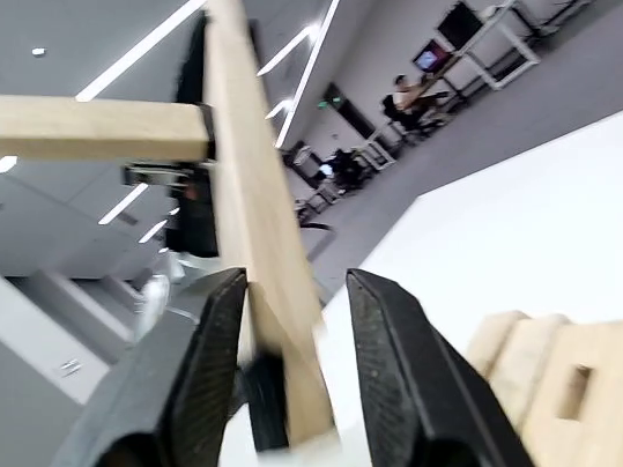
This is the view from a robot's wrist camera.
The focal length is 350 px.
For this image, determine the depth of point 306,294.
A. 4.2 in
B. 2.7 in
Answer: A
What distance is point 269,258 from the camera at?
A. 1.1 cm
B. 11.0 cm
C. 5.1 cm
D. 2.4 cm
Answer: B
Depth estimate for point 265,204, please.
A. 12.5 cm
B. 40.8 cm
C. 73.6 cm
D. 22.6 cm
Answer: A
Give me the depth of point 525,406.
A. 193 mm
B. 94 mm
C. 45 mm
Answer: A
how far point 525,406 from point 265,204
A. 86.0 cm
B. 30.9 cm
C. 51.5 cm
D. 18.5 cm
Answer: D
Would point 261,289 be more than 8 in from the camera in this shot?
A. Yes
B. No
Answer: B
